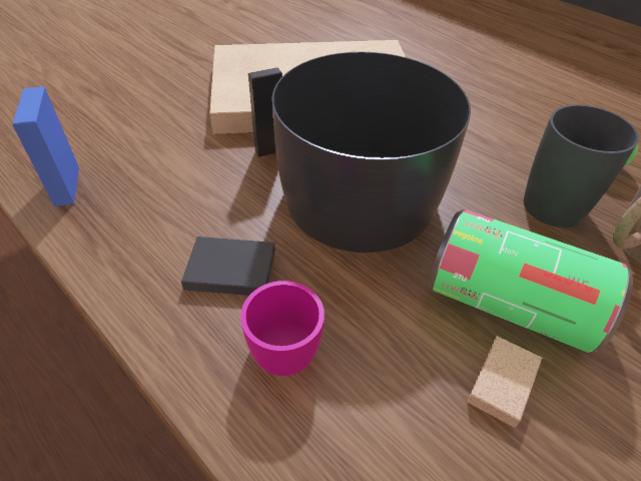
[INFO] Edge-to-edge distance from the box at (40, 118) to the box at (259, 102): 17.2 cm
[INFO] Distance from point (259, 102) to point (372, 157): 16.8 cm
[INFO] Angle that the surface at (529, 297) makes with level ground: 63°
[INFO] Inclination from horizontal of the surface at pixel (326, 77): 89°
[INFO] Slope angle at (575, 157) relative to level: 89°
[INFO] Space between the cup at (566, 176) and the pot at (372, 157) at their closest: 7.0 cm
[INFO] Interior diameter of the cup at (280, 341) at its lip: 4.8 cm
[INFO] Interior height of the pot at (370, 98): 10.2 cm
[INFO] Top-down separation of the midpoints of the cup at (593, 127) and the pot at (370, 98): 18.1 cm
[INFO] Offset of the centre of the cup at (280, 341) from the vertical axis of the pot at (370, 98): 17.3 cm
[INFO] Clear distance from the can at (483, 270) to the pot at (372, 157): 2.1 cm
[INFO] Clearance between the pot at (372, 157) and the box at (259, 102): 2.4 cm
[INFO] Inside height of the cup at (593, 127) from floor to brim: 8.2 cm
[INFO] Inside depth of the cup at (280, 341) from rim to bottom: 4.0 cm
